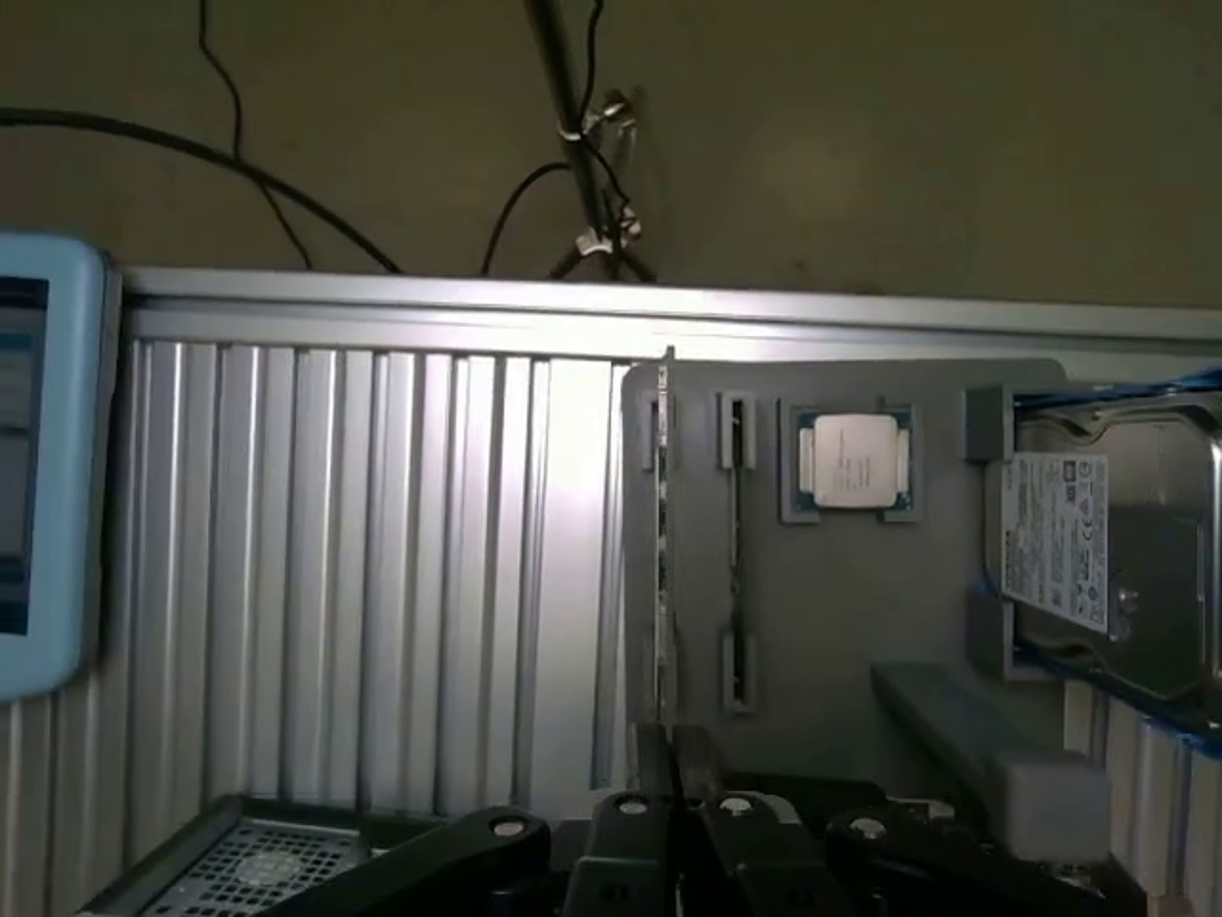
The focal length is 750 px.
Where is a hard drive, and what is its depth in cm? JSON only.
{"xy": [1152, 640], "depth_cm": 23.0}
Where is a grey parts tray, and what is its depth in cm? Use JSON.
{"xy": [850, 591], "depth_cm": 35.3}
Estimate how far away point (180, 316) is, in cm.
37.3
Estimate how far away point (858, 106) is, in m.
1.187
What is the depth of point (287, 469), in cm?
37.2
